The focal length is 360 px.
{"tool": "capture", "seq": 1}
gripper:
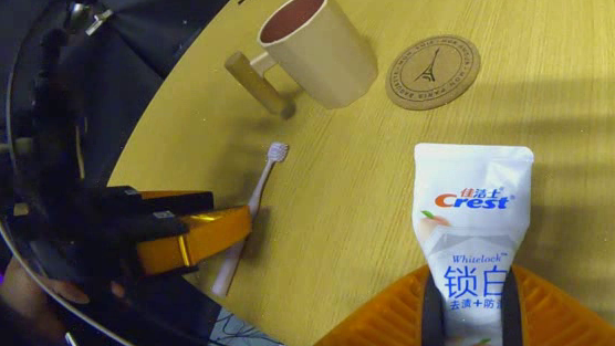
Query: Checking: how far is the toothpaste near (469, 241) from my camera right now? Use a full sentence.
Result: The distance from the camera to the toothpaste near (469, 241) is 12 cm.
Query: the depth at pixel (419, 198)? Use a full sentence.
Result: The range from the camera to pixel (419, 198) is 14 cm.
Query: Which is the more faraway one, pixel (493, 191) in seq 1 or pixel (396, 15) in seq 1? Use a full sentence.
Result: Measured from the camera, the farther of pixel (493, 191) in seq 1 and pixel (396, 15) in seq 1 is pixel (396, 15) in seq 1.
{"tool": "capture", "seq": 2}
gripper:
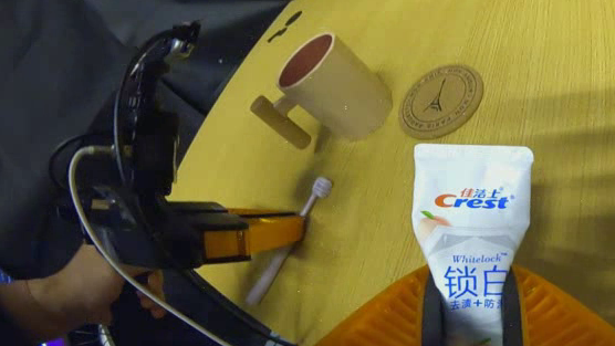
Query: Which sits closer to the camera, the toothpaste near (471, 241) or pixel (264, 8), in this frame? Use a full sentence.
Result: Weighing the toothpaste near (471, 241) against pixel (264, 8) for camera distance, the nearer is the toothpaste near (471, 241).
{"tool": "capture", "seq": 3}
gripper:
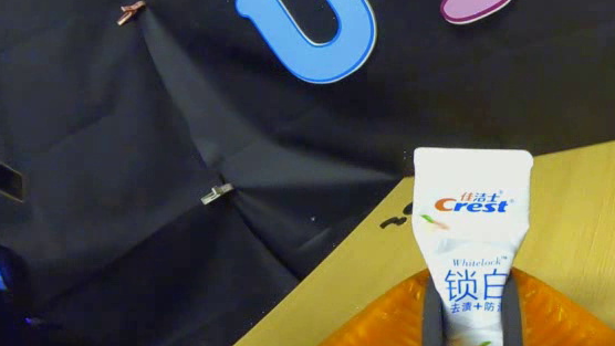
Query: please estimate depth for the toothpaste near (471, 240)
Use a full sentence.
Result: Seen from the camera, the toothpaste near (471, 240) lies at a depth of 12 cm.
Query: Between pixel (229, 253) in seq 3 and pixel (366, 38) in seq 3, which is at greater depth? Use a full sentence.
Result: Between pixel (229, 253) in seq 3 and pixel (366, 38) in seq 3, the one lying at greater depth is pixel (229, 253) in seq 3.
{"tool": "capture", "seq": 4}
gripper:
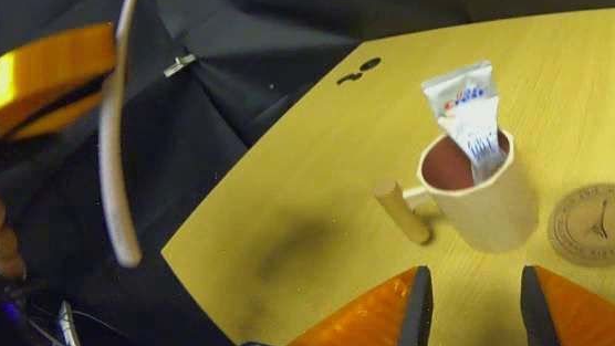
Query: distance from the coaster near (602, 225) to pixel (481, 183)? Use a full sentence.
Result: The estimated distance from pixel (481, 183) to the coaster near (602, 225) is 12 cm.
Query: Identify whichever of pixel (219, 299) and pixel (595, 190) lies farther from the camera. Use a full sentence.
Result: For pixel (219, 299) versus pixel (595, 190), the deeper object is pixel (219, 299).
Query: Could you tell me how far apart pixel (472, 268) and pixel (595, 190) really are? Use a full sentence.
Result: The distance of pixel (472, 268) from pixel (595, 190) is about 13 cm.
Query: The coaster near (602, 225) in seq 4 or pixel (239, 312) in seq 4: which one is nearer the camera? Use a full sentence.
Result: Looking at the coaster near (602, 225) in seq 4 and pixel (239, 312) in seq 4, what sits nearer the lens is the coaster near (602, 225) in seq 4.
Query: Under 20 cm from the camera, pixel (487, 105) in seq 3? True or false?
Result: False
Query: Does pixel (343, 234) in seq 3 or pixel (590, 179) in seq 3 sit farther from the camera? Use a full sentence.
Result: For pixel (343, 234) in seq 3 versus pixel (590, 179) in seq 3, the deeper object is pixel (343, 234) in seq 3.
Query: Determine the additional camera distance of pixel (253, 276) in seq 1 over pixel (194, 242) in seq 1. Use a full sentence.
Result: Compared with pixel (194, 242) in seq 1, pixel (253, 276) in seq 1 is farther from the lens by 6 cm.
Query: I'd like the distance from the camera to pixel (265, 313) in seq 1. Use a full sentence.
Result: The z-distance from the camera to pixel (265, 313) in seq 1 is 29 cm.
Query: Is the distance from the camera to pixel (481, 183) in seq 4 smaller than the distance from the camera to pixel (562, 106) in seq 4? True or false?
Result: True
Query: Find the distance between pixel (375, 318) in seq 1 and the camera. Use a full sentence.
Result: The estimated depth of pixel (375, 318) in seq 1 from the camera is 11 cm.
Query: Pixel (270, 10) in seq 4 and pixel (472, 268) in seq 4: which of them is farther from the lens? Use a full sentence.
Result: Of the pair pixel (270, 10) in seq 4 and pixel (472, 268) in seq 4, the one farther out is pixel (270, 10) in seq 4.
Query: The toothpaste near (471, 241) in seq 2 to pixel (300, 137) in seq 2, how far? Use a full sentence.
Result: The straight-line distance between the toothpaste near (471, 241) in seq 2 and pixel (300, 137) in seq 2 is 28 cm.
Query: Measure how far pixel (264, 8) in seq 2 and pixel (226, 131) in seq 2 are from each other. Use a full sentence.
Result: distance from pixel (264, 8) in seq 2 to pixel (226, 131) in seq 2 is roughly 40 cm
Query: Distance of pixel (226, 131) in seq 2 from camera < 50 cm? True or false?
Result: False
